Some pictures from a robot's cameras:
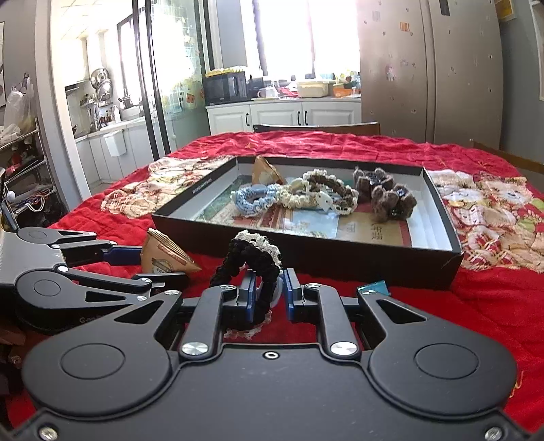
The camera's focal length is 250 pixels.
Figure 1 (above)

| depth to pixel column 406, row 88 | 1.144 m |
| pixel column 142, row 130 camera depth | 2.297 m |
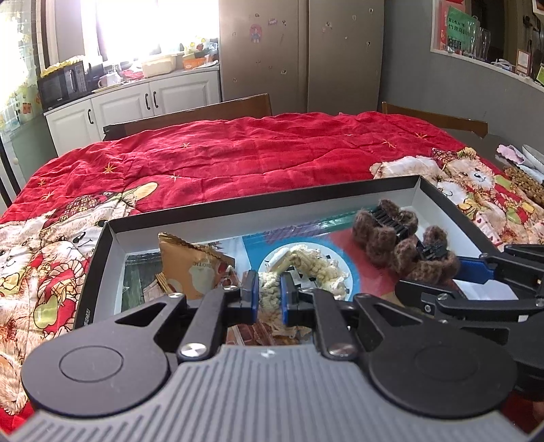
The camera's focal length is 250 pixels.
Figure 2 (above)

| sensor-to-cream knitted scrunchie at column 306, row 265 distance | 0.167 m |
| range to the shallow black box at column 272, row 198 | 0.219 m |
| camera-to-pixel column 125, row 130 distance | 0.563 m |
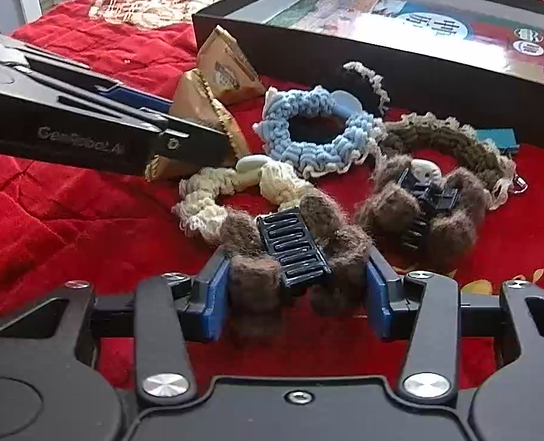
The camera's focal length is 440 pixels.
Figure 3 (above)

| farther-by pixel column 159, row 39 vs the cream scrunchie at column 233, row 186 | 0.174 m |
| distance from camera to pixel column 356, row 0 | 0.421 m |
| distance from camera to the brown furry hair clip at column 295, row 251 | 0.132 m |
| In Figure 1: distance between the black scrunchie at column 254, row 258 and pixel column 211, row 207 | 0.230 m |
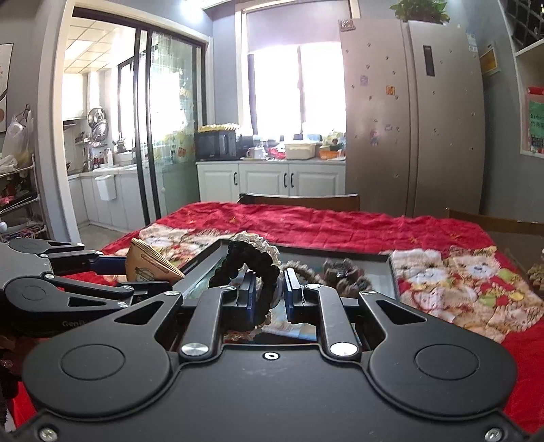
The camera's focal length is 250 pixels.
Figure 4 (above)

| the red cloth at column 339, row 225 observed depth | 0.637 m |
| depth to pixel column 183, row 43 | 2.041 m |
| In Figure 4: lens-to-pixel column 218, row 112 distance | 2.485 m |
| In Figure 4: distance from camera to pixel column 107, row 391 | 0.034 m |
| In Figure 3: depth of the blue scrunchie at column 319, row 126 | 0.239 m |
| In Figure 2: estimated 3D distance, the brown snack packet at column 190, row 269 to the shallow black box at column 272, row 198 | 0.097 m |
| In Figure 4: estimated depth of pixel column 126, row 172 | 2.445 m |
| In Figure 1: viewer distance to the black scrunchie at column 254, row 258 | 0.134 m |
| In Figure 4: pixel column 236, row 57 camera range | 2.235 m |
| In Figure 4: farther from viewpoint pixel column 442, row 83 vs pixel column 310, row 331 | pixel column 442, row 83 |
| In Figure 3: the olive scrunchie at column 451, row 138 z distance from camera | 0.236 m |
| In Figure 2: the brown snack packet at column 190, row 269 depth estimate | 0.156 m |
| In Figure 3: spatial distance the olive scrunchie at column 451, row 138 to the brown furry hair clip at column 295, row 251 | 0.151 m |
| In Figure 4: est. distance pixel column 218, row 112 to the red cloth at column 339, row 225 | 2.265 m |
